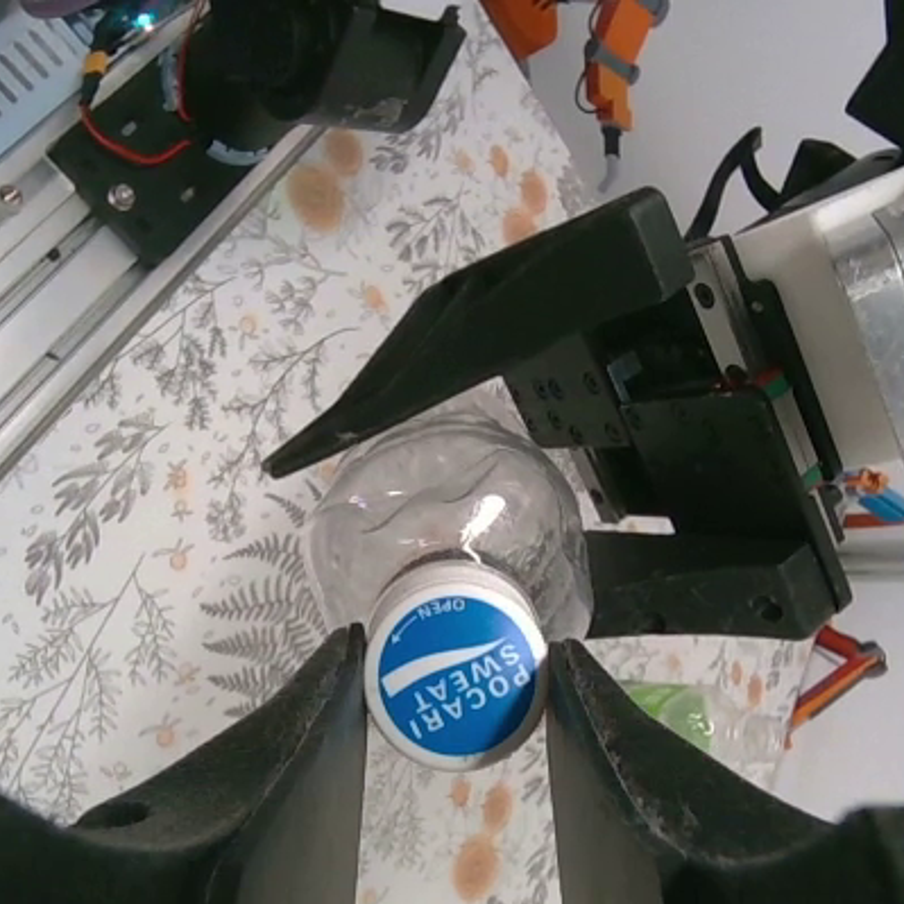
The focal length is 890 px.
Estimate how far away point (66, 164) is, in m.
0.420
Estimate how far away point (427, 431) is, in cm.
19.7
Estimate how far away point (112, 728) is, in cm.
42.9
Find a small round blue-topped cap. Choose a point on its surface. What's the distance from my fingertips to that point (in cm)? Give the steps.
Where the fingertips would meet: at (460, 655), depth ~ 14.9 cm
Small round blue-topped cap: at (458, 646), depth ~ 13.9 cm
Ahead = object depth - fingertip depth = 13.9 - 14.9 = -1.0 cm
Right of the fingertips ~ 0.0 cm
Down from the fingertips ~ -0.3 cm
Total distance = sqrt(ahead**2 + right**2 + down**2) = sqrt((-1.0)**2 + 0.0**2 + (-0.3)**2) = 1.0 cm
